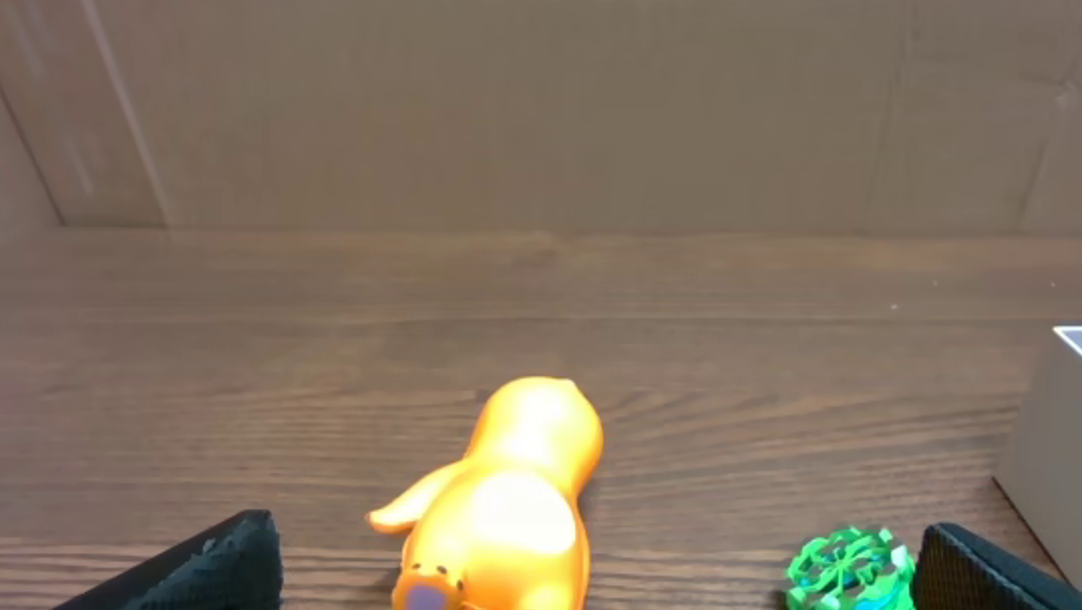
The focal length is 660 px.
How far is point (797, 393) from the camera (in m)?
0.399
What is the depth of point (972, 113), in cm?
55.1
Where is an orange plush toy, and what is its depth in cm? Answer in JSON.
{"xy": [489, 592], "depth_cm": 20.9}
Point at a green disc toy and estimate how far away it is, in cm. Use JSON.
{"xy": [851, 570], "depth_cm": 24.7}
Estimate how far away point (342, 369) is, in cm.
41.9
